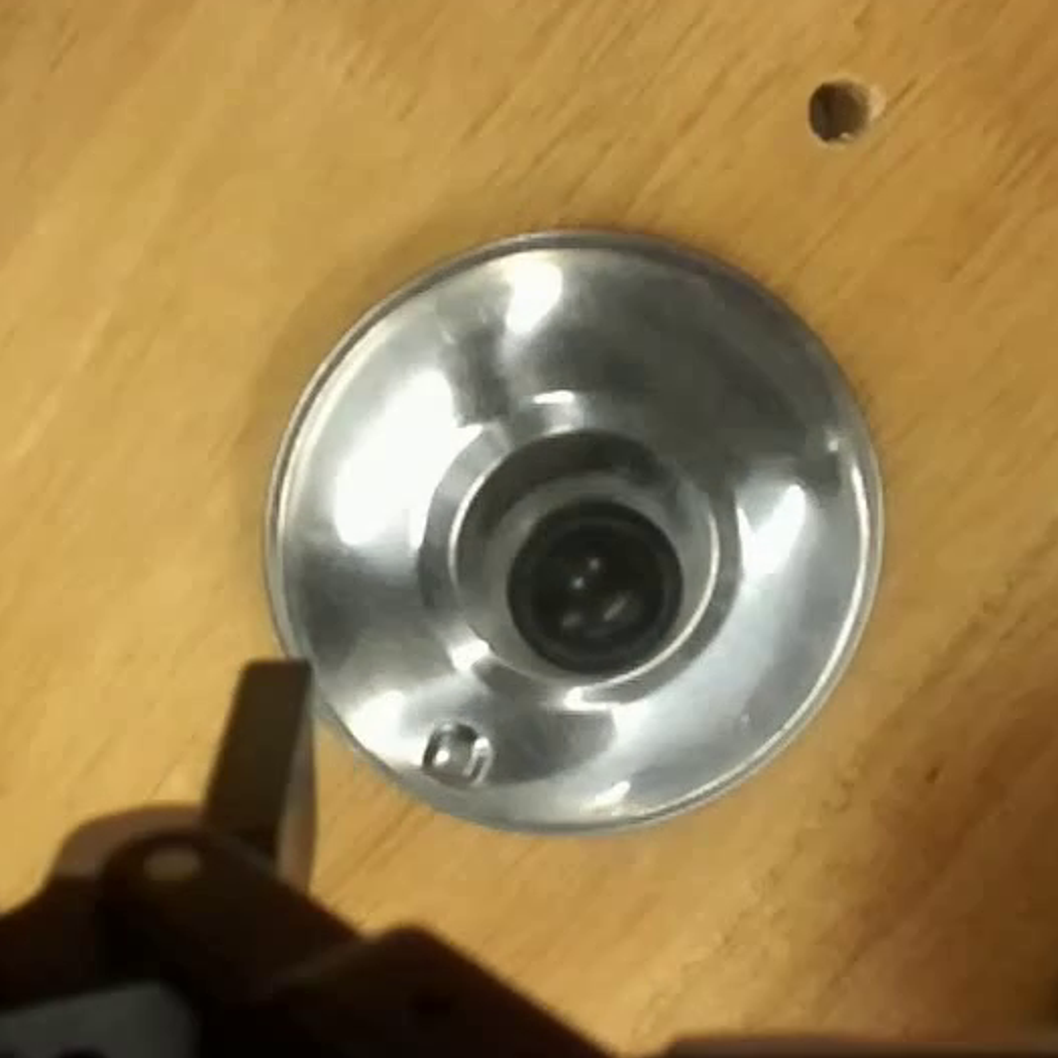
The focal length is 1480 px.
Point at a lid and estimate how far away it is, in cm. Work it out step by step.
Position in the image: (572, 530)
Edge pixels: (269, 532), (879, 532)
Span in the image = 879 - 269 = 610 px
True span ≈ 9.4 cm
Depth = focal length × true span / span in the image = 1480 × 9.4 / 610 = 22.8 cm
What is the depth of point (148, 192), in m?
0.221
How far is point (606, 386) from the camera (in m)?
0.221
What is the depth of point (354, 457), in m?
0.223
